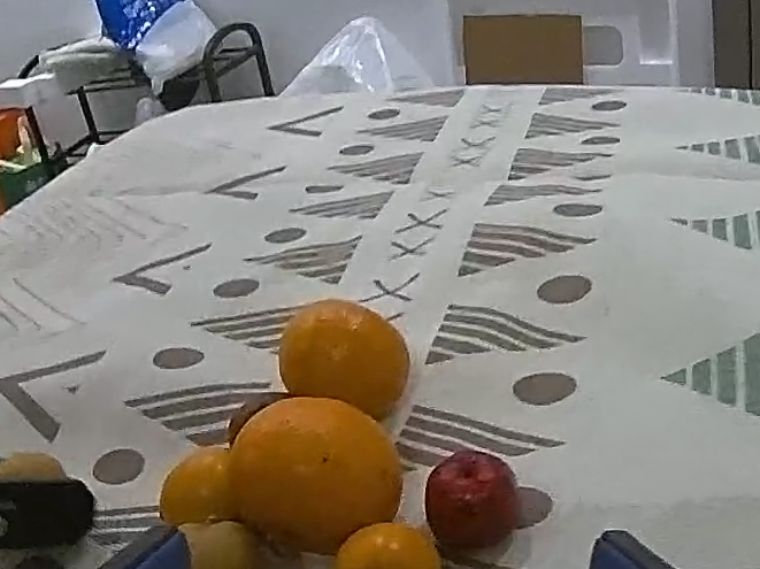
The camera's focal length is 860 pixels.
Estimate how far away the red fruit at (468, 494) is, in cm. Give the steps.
Real size ≈ 2.5 cm
Endpoints: (449, 455), (493, 547)
Size in the image = √((493 - 449)² + (547 - 455)²) = 102 px
Depth = focal length × real size / size in the image = 860 × 2.5 / 102 = 21.1 cm
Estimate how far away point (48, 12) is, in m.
2.067
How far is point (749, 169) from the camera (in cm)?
34.3
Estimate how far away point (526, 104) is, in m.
0.454
